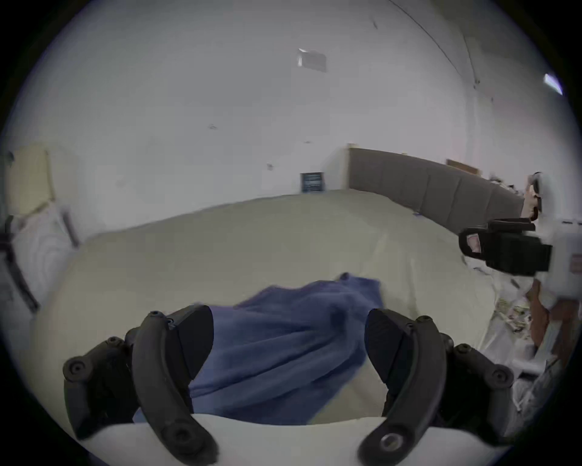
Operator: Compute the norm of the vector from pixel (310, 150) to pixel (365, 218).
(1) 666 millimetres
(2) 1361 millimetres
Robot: (1) 666 millimetres
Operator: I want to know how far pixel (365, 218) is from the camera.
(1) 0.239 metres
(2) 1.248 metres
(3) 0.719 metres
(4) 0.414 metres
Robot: (3) 0.719 metres
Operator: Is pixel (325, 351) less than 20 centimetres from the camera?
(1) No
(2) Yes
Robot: (1) No
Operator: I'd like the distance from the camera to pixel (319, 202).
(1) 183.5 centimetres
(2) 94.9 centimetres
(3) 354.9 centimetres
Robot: (2) 94.9 centimetres
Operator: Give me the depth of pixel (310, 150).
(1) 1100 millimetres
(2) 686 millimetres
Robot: (1) 1100 millimetres
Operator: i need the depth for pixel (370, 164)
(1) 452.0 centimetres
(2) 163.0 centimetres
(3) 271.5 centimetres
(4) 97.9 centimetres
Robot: (4) 97.9 centimetres
